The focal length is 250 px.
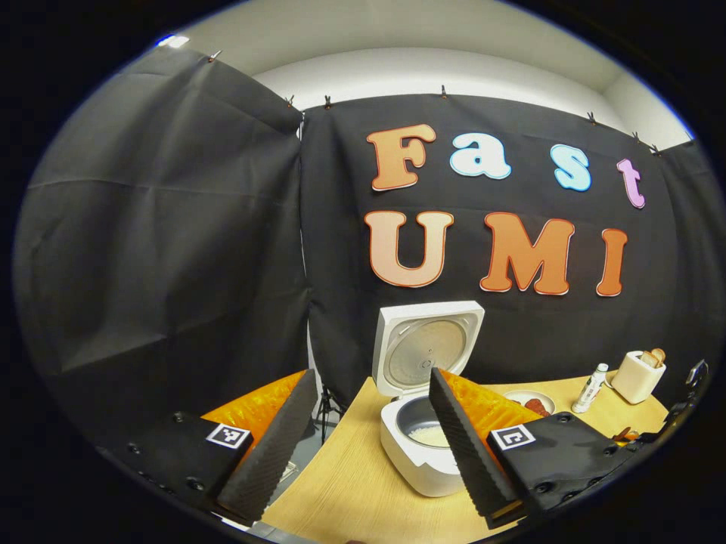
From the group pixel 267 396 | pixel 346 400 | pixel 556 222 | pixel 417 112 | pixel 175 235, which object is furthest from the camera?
pixel 346 400

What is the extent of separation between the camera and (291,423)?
9.7 cm

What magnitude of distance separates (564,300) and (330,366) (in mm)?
1041

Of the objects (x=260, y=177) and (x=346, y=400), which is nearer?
(x=260, y=177)

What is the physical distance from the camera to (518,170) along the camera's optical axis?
2.280 ft

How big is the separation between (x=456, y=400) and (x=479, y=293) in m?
0.776

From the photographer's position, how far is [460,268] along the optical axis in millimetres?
807

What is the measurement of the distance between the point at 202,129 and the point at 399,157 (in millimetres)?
736

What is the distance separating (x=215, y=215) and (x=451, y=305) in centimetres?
66.7

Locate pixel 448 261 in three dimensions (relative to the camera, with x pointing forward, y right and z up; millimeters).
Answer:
(821, 305, 44)

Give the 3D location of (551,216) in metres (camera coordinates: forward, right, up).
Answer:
(0.663, 0.686, 0.232)

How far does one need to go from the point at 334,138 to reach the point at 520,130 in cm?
83.2

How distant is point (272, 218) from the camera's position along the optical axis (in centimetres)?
83.7

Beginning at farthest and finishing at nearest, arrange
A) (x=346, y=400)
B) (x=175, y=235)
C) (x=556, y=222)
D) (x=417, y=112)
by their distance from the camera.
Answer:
(x=346, y=400)
(x=417, y=112)
(x=556, y=222)
(x=175, y=235)

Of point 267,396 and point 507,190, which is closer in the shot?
point 267,396

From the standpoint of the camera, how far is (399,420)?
40.0cm

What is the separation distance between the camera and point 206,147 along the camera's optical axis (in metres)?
0.512

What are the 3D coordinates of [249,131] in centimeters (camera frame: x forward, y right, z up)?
(67.5, -42.0, 58.3)

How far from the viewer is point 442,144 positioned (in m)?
0.795

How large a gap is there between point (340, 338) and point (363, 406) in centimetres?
42.5

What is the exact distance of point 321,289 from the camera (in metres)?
1.011

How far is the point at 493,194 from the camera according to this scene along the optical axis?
0.743 metres

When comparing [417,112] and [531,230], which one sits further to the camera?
[417,112]
